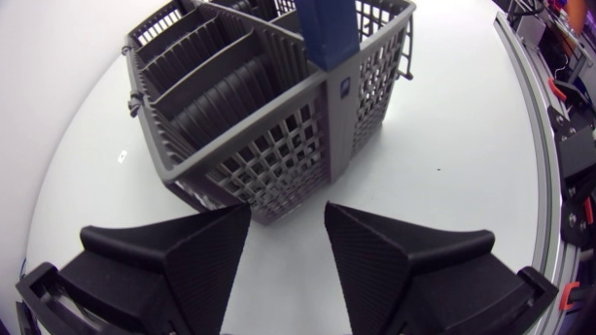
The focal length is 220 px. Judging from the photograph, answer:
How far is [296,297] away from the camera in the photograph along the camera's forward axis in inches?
5.68

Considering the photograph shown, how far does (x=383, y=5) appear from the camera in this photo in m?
0.11

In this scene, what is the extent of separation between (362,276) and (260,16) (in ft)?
0.73

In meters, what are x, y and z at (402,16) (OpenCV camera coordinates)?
(0.059, -0.081, 0.090)

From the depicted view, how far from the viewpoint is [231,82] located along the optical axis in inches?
5.15

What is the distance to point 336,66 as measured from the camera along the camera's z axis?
0.254ft

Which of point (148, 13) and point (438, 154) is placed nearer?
point (438, 154)

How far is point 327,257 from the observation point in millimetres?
154

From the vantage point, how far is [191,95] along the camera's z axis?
0.12 m

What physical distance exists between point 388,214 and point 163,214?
0.20 metres

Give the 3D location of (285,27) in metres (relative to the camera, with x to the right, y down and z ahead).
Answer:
(-0.008, -0.095, 0.128)

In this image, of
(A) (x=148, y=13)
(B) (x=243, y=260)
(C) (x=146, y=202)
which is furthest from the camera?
(A) (x=148, y=13)

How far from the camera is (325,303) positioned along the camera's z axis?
0.458 ft

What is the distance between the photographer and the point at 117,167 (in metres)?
0.23

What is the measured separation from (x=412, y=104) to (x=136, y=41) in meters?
0.29

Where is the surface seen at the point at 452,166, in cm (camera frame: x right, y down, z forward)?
(14.0, 0.1, 16.4)

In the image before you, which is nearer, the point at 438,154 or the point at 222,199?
the point at 222,199

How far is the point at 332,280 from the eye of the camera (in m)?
0.15

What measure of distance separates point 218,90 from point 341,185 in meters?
0.12

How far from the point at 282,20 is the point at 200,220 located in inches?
5.09

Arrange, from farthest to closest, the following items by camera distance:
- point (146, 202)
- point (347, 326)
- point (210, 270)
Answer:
point (146, 202) → point (347, 326) → point (210, 270)

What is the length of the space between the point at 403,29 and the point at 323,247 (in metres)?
0.16

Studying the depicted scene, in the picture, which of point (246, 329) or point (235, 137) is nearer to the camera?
point (235, 137)
